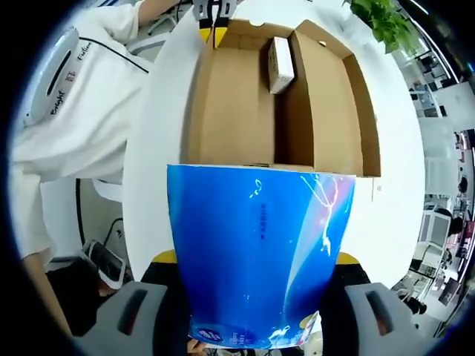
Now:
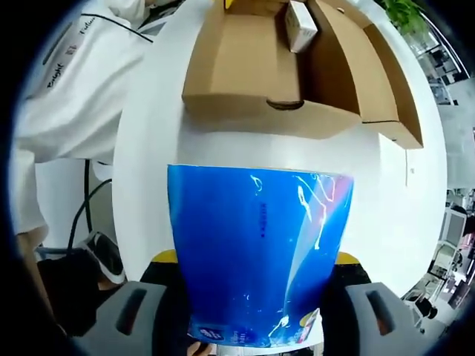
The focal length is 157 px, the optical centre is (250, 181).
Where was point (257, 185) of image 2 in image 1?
moved
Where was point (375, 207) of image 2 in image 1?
hidden
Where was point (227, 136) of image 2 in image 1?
hidden
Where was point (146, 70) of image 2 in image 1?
[145, 105]
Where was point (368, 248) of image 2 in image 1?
hidden
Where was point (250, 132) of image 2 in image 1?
hidden
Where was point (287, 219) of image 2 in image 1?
moved
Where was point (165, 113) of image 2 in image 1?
[165, 151]
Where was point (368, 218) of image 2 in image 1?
hidden
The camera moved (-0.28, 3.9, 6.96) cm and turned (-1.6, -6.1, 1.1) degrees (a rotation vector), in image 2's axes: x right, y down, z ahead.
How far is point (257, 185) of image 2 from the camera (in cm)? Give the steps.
Match in image 1: it moved, so can't triangulate
Estimated depth: about 6.4 cm
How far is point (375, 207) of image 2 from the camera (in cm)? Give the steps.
Match in image 1: hidden, so can't triangulate
Estimated depth: about 21.3 cm
